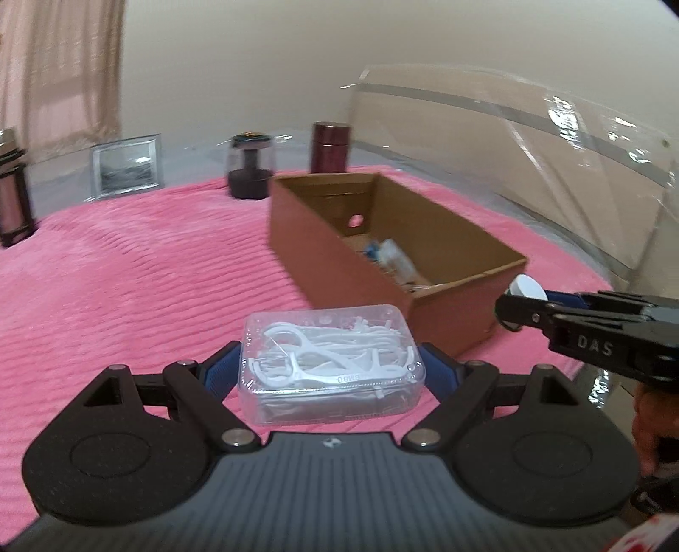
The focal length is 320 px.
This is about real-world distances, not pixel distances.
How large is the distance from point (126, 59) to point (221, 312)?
1305mm

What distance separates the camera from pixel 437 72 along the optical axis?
1168 mm

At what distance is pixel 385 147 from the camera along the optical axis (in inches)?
58.80

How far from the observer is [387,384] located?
0.411 feet

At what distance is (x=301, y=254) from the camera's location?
0.409 metres

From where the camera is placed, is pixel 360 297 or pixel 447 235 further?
pixel 447 235

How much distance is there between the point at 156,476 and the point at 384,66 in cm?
179.6

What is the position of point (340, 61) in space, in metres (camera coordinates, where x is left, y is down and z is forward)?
(-0.048, -1.116, 1.446)

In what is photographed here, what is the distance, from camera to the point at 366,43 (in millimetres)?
1450

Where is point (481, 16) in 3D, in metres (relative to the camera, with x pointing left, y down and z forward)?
(-0.639, -1.073, 0.908)

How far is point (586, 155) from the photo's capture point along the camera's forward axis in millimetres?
724

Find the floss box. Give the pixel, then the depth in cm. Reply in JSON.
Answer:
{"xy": [331, 370], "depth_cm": 13.1}

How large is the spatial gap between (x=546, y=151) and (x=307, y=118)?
1.174m

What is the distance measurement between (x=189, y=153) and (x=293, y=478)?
1.387m

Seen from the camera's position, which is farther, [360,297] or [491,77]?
[491,77]

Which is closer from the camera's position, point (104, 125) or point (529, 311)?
point (529, 311)

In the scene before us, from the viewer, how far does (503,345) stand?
1.243ft

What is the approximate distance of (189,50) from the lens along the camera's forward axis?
1.048 meters
